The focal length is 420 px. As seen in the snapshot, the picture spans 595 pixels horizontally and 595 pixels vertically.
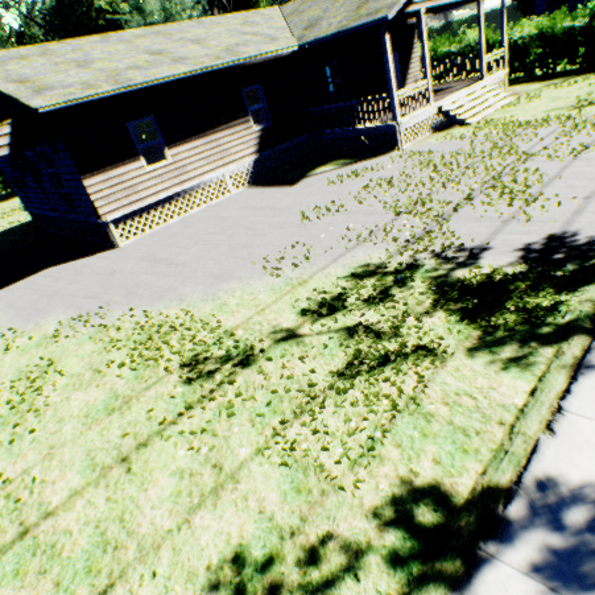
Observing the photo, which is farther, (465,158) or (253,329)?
(465,158)

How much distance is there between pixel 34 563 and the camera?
4.60 meters

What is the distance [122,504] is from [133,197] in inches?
479

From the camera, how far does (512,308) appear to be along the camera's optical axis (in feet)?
19.9

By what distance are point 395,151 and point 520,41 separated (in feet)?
45.1

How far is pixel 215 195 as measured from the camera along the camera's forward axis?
17213 mm

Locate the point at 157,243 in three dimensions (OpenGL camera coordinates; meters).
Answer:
(-4.55, 1.75, -14.26)

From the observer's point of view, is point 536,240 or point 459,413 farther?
point 536,240

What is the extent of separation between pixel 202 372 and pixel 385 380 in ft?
9.95

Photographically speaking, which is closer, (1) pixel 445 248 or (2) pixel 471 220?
(1) pixel 445 248

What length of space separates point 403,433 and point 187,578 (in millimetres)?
2571

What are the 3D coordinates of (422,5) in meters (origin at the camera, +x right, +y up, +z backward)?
(4.78, 11.01, -16.01)

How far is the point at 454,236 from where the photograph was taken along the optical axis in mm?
8644

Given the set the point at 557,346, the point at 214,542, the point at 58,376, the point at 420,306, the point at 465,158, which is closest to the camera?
the point at 214,542

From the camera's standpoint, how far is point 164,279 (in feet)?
36.6

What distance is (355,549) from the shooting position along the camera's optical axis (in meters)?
3.71

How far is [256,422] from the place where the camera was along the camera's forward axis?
5.51 meters

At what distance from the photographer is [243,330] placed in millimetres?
7703

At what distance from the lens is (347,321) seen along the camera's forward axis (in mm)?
7009

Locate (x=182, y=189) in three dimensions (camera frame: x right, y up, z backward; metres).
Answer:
(-4.20, 3.98, -16.05)

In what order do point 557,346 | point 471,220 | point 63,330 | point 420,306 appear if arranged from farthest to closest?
point 63,330 > point 471,220 > point 420,306 > point 557,346

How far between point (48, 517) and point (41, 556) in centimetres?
52

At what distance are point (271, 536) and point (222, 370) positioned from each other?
3.11m
